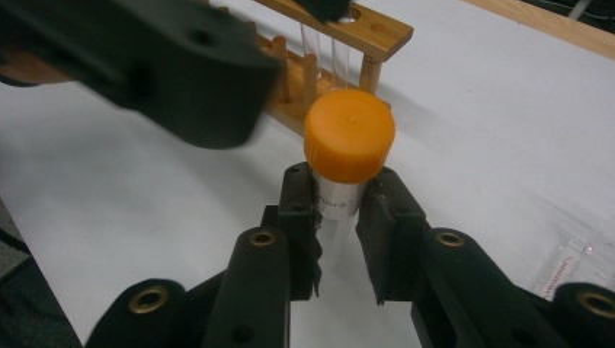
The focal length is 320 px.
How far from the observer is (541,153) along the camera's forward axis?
0.851 feet

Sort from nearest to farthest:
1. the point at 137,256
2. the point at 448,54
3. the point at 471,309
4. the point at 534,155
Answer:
the point at 471,309 < the point at 137,256 < the point at 534,155 < the point at 448,54

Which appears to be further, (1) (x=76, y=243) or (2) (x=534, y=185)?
(2) (x=534, y=185)

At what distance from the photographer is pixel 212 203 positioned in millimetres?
231

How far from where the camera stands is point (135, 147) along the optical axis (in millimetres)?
260

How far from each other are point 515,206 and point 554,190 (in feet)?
0.125

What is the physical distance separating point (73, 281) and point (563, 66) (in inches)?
18.28

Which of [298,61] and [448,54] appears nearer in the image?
[298,61]

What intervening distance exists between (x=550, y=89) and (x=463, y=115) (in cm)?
10.0

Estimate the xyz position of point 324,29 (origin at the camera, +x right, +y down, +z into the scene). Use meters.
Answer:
(0.012, -0.100, 0.217)

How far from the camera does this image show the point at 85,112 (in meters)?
0.283

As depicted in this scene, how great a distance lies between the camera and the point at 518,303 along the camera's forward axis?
2.07 inches

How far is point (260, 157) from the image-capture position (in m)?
0.255

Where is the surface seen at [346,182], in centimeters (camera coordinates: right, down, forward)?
(0.8, 0.2, 6.5)

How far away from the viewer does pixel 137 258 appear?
20.7 cm

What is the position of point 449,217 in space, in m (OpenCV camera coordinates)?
(0.102, 0.031, 0.226)

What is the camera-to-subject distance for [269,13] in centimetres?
37.7

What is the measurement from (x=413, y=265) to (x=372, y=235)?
0.041ft

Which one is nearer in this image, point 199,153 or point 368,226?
point 368,226

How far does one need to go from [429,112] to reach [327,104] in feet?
0.823

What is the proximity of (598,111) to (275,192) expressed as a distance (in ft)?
0.986

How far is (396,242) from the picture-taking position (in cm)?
7.5

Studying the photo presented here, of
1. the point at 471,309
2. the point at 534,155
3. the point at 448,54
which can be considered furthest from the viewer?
the point at 448,54
